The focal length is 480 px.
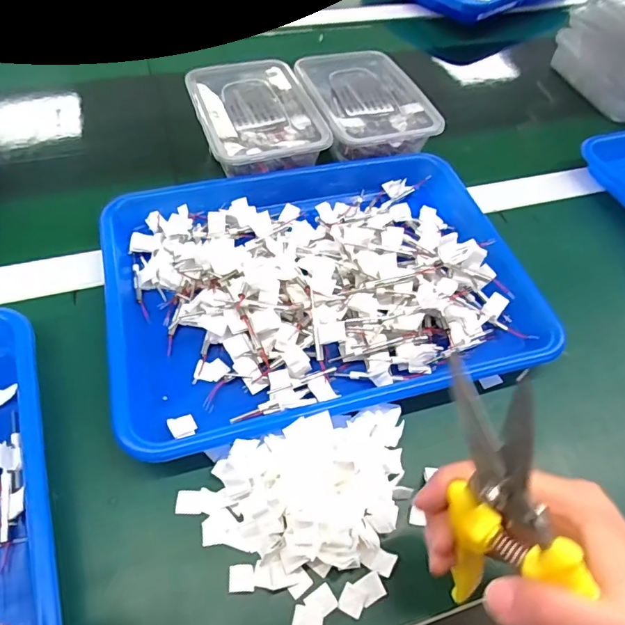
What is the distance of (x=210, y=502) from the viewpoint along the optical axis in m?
0.305

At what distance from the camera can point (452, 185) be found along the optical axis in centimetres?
47.4

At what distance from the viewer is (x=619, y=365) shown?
1.275 feet

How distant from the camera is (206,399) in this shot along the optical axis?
0.342 m

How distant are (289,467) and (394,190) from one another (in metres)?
0.293

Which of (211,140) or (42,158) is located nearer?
(211,140)

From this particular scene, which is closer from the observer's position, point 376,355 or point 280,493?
point 280,493

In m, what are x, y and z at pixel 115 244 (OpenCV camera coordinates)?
(-0.163, -0.056, 0.402)

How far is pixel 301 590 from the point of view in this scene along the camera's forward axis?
0.924 feet

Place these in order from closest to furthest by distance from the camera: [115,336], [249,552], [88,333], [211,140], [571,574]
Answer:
[571,574], [249,552], [115,336], [88,333], [211,140]

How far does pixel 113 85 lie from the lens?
58.8 cm

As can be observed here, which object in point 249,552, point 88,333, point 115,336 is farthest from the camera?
point 88,333

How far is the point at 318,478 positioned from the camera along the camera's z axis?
299 mm

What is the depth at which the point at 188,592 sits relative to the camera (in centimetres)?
28.1

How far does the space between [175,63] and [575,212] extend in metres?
0.534

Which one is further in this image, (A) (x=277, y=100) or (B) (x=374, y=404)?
(A) (x=277, y=100)

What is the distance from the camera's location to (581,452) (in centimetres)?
34.5

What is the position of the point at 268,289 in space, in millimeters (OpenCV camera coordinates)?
(-32, -17, 356)

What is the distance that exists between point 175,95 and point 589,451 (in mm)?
552

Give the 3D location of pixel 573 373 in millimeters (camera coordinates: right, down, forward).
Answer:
(204, 48, 379)

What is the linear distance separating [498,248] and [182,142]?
350 millimetres

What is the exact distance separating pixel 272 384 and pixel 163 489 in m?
0.098

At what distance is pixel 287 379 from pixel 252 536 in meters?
0.104
